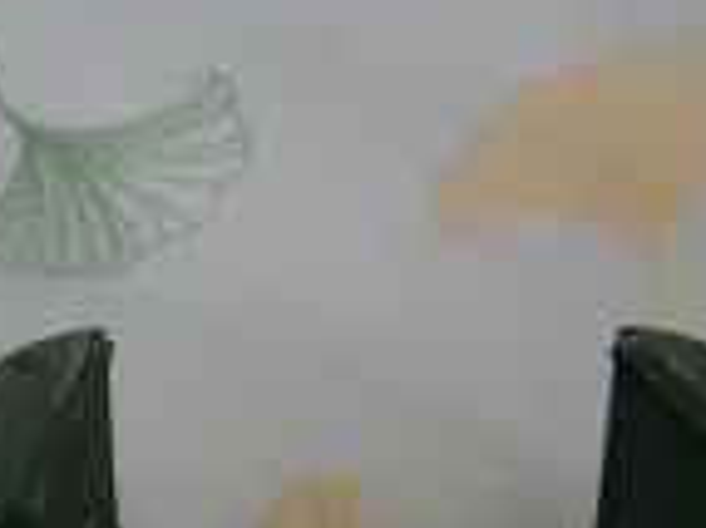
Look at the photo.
- Give me the depth of the point at x=165, y=209. A rough figure will do.
- Around 16 cm.
- How far is the bag at x=367, y=135 from me, looking through this camera? A rough figure will do.
- The bag at x=367, y=135 sits about 16 cm away.
- The point at x=96, y=56 is how far from the bag at x=367, y=135? A rough figure will do.
- It comes to 5 cm.
- Tell me the distance from the viewpoint to the point at x=515, y=416. A rough figure will do.
- Approximately 14 cm.
- Tell me which of the point at x=550, y=377 and the point at x=37, y=199 sits nearer to the lens.
- The point at x=550, y=377 is in front.
- dist the point at x=515, y=416 to the point at x=535, y=12? A rough figure will do.
- Straight line: 7 cm.
- Tell me how far into the scene the point at x=535, y=12 sits, measured from the camera. A rough figure will do.
- Around 17 cm.
